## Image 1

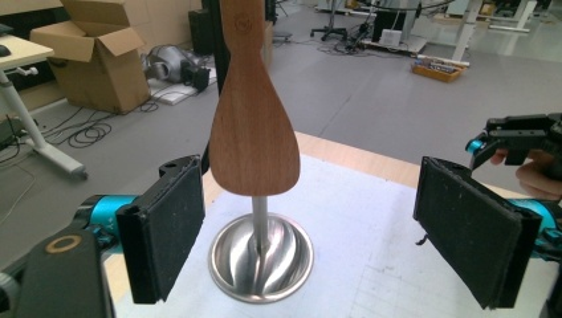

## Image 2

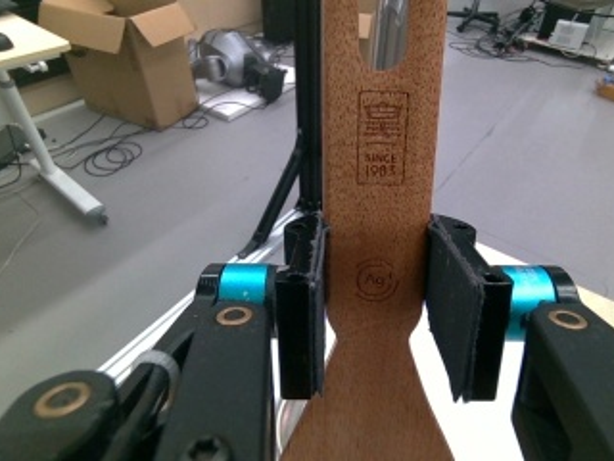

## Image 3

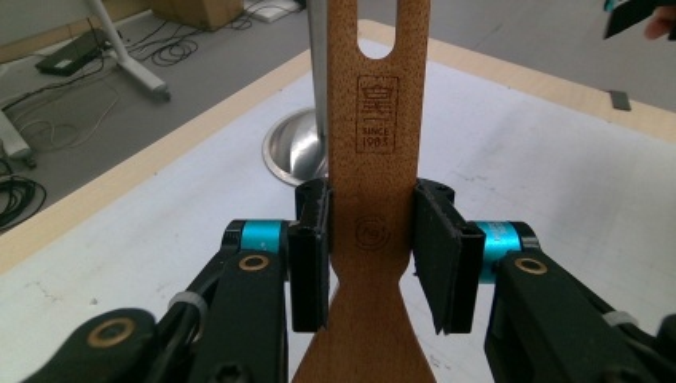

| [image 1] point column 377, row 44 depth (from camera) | 3.20m |
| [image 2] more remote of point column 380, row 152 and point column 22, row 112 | Point column 22, row 112 |
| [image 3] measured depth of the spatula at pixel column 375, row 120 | 0.09m |
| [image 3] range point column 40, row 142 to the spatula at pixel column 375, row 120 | 1.81m |
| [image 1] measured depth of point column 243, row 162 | 0.22m |
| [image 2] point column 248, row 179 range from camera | 1.78m |
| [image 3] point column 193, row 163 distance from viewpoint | 0.40m |
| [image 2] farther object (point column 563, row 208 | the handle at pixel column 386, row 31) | Point column 563, row 208 |
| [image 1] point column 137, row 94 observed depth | 2.06m |
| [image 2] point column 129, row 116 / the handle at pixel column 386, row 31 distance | 2.30m |
